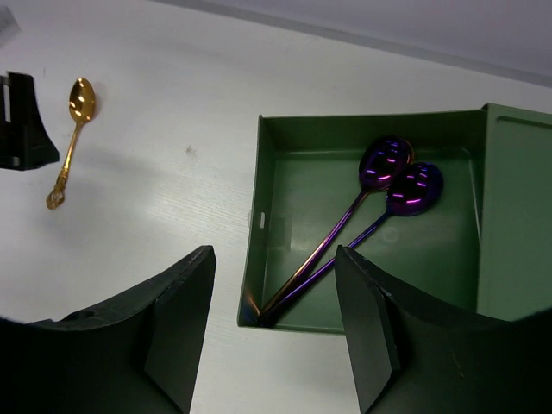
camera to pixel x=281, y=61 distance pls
Pixel x=281, y=61 sits about 54.3 cm away.
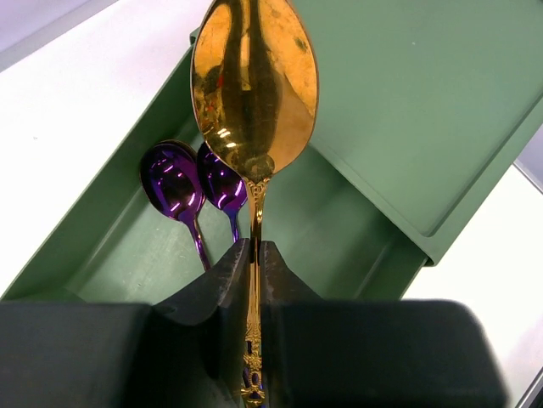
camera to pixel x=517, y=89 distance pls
Pixel x=517, y=89 sits about 20.4 cm away.
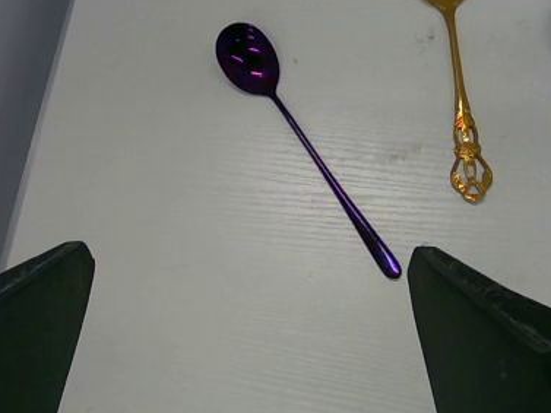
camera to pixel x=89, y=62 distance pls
Pixel x=89, y=62 sits about 44.6 cm away.
